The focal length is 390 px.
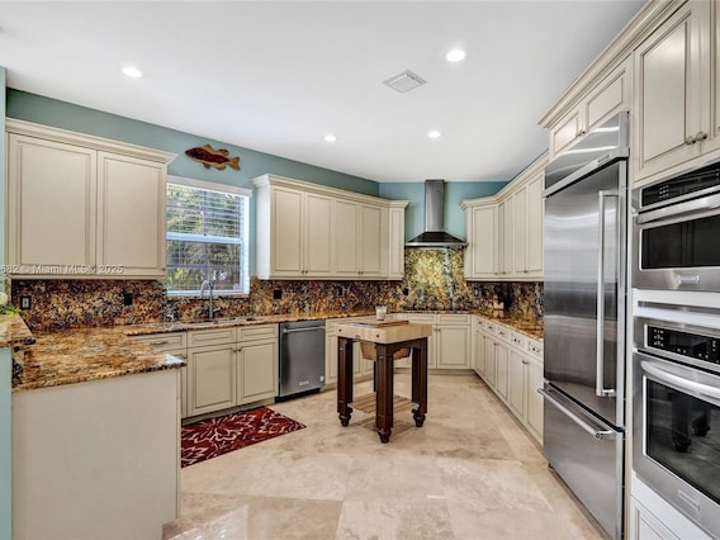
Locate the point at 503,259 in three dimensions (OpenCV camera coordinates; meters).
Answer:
(1.84, -0.14, 4.95)

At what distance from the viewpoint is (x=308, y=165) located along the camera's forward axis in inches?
204

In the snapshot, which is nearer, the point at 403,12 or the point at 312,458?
the point at 403,12

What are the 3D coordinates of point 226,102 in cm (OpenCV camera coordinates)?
(-112, -142, 332)

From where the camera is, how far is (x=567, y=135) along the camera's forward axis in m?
2.56

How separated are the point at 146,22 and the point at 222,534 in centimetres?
289

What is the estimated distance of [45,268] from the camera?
304 centimetres

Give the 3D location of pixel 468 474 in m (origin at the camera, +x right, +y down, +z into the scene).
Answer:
(0.75, 1.42, 2.69)

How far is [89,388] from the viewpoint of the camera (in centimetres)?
180

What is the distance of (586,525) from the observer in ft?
7.03

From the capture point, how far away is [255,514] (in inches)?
89.2

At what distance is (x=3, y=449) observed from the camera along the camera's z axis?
61.2 inches

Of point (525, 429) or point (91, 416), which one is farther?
point (525, 429)

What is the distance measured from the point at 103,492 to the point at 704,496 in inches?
97.5

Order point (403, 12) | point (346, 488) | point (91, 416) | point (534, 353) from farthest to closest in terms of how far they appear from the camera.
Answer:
point (534, 353) → point (346, 488) → point (403, 12) → point (91, 416)

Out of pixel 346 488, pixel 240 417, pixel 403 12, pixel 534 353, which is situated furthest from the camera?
pixel 240 417

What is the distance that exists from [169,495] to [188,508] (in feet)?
1.31

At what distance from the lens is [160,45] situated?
2.51 meters

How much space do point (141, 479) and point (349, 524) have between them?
1104mm

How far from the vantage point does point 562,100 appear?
99.8 inches

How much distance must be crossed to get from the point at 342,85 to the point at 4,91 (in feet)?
7.91

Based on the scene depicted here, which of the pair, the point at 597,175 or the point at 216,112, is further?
the point at 216,112

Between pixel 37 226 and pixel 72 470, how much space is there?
2.10 m
